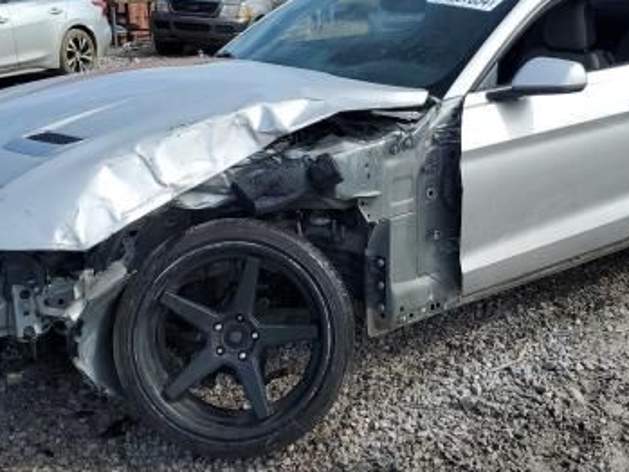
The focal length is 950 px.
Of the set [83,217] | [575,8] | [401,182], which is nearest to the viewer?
[83,217]

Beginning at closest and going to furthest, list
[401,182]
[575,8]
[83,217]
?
[83,217] → [401,182] → [575,8]

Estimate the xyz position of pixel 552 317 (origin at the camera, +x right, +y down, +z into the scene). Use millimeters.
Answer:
(1074, 370, 4226)

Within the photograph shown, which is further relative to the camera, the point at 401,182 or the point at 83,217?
the point at 401,182

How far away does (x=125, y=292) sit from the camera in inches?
118

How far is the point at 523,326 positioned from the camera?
13.6 feet

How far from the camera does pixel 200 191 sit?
3.09 m

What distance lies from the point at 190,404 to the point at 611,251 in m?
2.10

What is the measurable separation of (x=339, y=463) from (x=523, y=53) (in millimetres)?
1865

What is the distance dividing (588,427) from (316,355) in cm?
101

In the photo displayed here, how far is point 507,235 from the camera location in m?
3.65

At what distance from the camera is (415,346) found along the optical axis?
13.0ft

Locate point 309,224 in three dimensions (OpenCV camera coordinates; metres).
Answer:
(-0.02, -0.04, 3.36)

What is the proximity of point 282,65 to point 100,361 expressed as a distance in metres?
1.61

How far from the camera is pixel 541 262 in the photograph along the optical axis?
12.6 ft

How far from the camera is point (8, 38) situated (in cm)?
1122

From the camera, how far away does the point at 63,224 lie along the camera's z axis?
2736 millimetres

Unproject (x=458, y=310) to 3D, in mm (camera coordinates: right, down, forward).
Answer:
(662, 343, 4319)

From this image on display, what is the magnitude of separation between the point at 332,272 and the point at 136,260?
0.64 metres

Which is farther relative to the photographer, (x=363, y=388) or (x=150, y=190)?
(x=363, y=388)

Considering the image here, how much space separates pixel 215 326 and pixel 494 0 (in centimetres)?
181

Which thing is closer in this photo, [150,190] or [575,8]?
[150,190]

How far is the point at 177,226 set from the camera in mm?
3138
